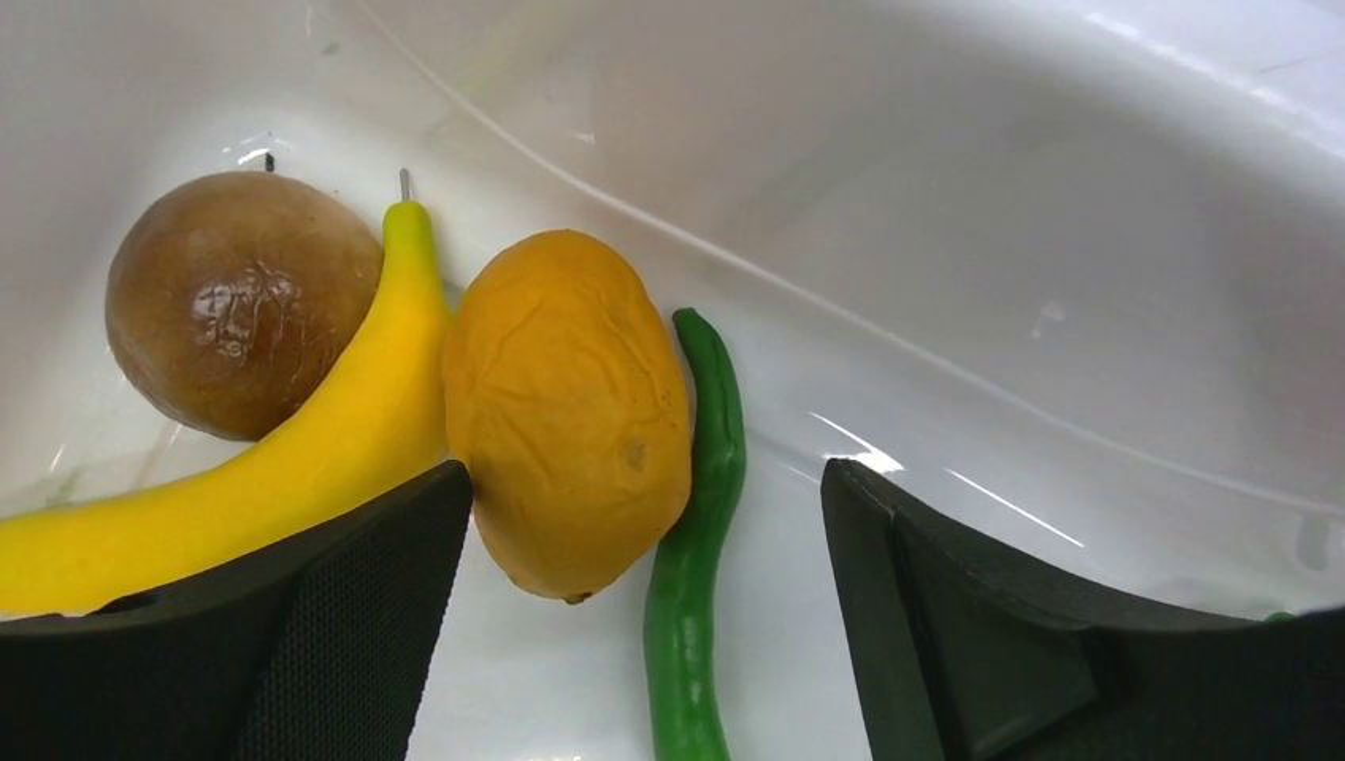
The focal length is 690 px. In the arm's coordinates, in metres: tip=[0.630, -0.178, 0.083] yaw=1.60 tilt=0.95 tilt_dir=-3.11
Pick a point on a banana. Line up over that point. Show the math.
Banana: at (91, 554)
Going straight down, the gripper lands at: (645, 474)
Error right in the image ~ -0.140 m
Error up in the image ~ -0.021 m
Image right, in the arm's axes = (cos(yaw), sin(yaw)) = (cos(1.60), sin(1.60)) = (-0.029, 1.000)
Image up, in the arm's axes = (-sin(yaw), cos(yaw)) = (-1.000, -0.029)
Move = error right * image right + error up * image up = -0.140 * (-0.029, 1.000) + (-0.021) * (-1.000, -0.029) = (0.025, -0.139) m
Target = tip + move = (0.630, -0.178) + (0.025, -0.139) = (0.655, -0.317) m
Distance to move = sqrt(0.025**2 + (-0.139)**2) = 0.141 m
Already lined up (within 0.02 m)? 0.141 >= 0.02, so no
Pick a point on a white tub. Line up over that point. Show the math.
White tub: at (982, 202)
Going straight down, the gripper lands at: (645, 474)
Error right in the image ~ 0.100 m
Error up in the image ~ 0.080 m
Image right, in the arm's axes = (cos(yaw), sin(yaw)) = (cos(1.60), sin(1.60)) = (-0.029, 1.000)
Image up, in the arm's axes = (-sin(yaw), cos(yaw)) = (-1.000, -0.029)
Move = error right * image right + error up * image up = 0.100 * (-0.029, 1.000) + 0.080 * (-1.000, -0.029) = (-0.083, 0.098) m
Target = tip + move = (0.630, -0.178) + (-0.083, 0.098) = (0.547, -0.080) m
Distance to move = sqrt((-0.083)**2 + 0.098**2) = 0.128 m
Already lined up (within 0.02 m)? 0.128 >= 0.02, so no
